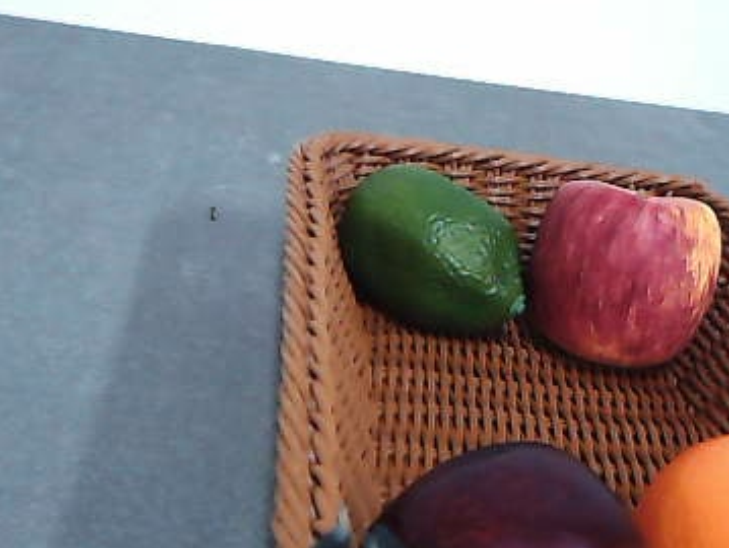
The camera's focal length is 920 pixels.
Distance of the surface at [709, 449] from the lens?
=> 24.7 centimeters.
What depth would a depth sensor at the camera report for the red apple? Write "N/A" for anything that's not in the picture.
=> 33.7 centimeters.
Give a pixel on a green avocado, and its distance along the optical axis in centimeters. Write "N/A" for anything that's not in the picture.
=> [431, 248], 35.2 centimeters
